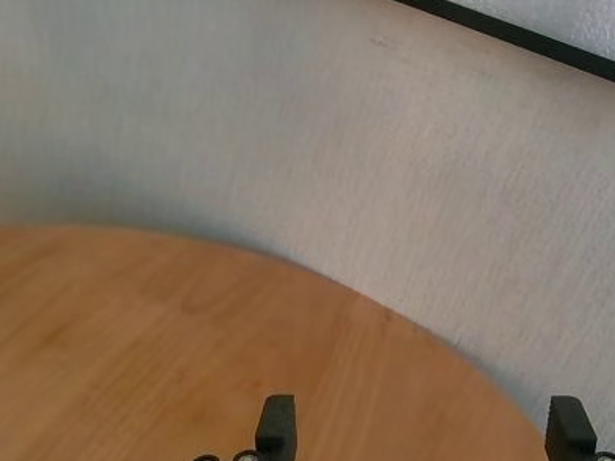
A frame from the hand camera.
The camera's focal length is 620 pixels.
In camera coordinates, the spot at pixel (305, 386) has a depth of 42 centimetres.
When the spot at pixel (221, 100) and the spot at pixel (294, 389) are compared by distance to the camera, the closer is the spot at pixel (294, 389).
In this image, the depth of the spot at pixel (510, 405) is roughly 44 centimetres.
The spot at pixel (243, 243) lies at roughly 59 centimetres from the camera.
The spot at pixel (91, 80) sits 62 centimetres from the camera.
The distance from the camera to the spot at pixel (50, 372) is 38 centimetres.
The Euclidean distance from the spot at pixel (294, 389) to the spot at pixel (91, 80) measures 38 centimetres.
